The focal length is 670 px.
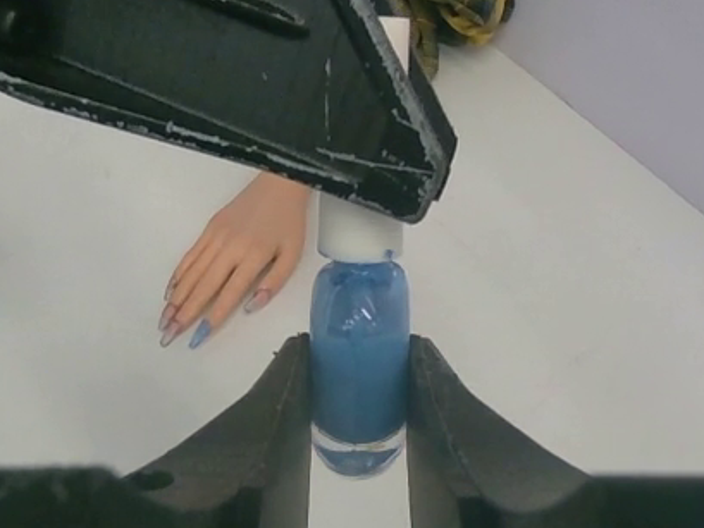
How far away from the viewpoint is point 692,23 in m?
0.632

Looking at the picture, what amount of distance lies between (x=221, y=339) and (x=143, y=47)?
46.6 cm

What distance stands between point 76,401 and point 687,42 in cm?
64.1

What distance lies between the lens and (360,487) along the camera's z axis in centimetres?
50.9

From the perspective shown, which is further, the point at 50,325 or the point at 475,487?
the point at 50,325

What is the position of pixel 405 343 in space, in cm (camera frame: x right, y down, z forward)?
(1.1, 1.6, 13.4)

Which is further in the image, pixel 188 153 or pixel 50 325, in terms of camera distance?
pixel 188 153

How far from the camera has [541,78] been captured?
0.801 metres

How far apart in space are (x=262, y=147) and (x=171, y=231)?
52.2 centimetres

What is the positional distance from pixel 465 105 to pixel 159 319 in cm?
42.0

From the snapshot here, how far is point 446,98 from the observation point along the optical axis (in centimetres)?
76.7

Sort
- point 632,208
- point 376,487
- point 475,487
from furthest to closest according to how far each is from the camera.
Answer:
1. point 632,208
2. point 376,487
3. point 475,487

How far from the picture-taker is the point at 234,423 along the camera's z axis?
9.6cm

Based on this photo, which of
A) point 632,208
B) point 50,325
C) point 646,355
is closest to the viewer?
point 50,325

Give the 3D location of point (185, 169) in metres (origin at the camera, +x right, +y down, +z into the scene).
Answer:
(-0.162, -0.092, 0.659)

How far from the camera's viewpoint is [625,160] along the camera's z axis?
0.753 meters

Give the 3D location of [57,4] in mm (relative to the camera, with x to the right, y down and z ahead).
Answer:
(-49, -43, 112)

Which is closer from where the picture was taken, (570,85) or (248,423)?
(248,423)

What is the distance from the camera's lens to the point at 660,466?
21.73 inches

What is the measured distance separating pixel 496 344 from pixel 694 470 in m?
0.194

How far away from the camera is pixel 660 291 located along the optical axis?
0.655 metres

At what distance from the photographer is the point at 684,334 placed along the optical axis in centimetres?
63.1

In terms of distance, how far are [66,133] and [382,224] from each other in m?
0.616
